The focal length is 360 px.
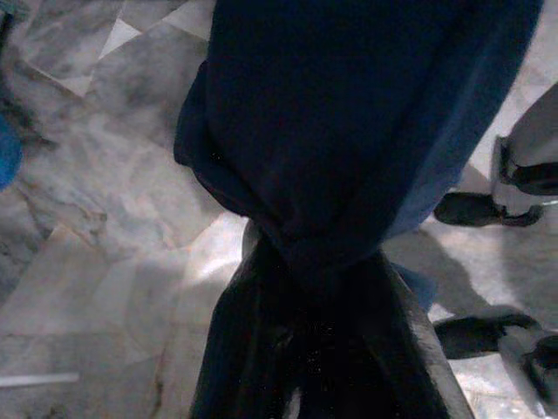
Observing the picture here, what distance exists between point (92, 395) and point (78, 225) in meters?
0.395

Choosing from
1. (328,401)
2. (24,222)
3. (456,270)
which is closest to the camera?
(328,401)

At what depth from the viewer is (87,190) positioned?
88.9 cm

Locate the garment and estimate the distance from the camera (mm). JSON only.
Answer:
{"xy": [350, 158], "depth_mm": 58}

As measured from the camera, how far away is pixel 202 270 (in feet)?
2.567

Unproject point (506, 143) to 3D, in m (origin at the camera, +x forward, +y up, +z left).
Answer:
(0.429, 0.081, -0.275)

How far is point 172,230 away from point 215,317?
0.795 m

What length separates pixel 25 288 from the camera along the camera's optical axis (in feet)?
2.869

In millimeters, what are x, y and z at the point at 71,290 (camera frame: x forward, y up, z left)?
(845, -194, 507)

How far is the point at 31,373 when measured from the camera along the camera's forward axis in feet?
2.697

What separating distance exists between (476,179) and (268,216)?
0.747m

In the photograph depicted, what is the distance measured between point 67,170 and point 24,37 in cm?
47.9

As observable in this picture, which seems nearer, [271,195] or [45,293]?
[271,195]

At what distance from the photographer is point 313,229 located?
0.205ft

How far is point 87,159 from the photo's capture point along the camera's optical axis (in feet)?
2.981

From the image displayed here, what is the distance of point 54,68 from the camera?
0.996 meters

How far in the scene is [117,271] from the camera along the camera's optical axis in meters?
0.827

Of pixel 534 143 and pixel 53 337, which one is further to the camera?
pixel 53 337
